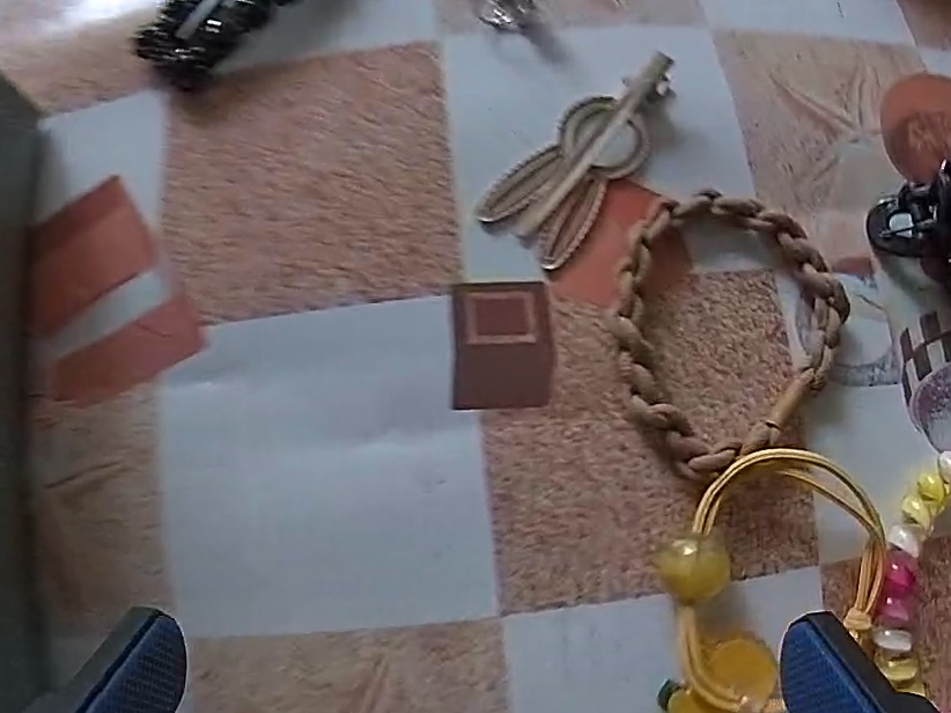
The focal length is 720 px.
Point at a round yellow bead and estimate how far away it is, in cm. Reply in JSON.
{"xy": [692, 566], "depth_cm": 12.7}
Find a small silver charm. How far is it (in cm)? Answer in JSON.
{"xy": [513, 1], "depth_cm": 15.2}
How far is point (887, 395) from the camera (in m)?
0.139
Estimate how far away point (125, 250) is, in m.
0.143
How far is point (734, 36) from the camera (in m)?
0.152
